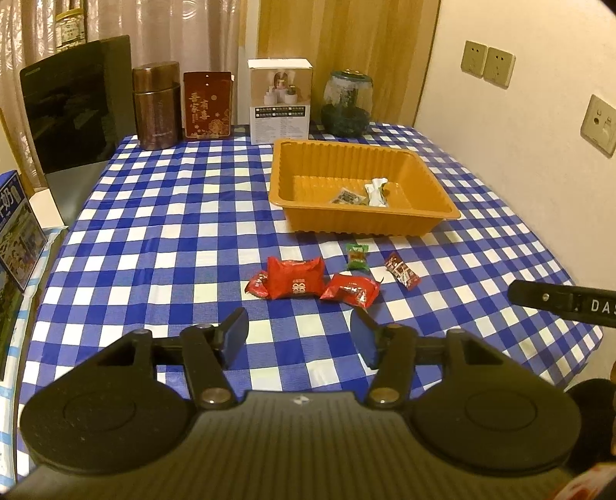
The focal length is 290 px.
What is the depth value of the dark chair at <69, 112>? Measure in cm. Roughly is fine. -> 56 cm
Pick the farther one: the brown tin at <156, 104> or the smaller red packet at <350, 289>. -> The brown tin
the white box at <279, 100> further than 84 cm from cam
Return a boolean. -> False
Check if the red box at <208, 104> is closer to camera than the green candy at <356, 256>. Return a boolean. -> False
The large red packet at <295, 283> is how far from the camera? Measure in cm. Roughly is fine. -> 31 cm
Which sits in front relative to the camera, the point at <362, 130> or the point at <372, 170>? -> The point at <372, 170>
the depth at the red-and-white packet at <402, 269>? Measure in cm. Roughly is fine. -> 35 cm
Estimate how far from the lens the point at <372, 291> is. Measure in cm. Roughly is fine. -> 30 cm
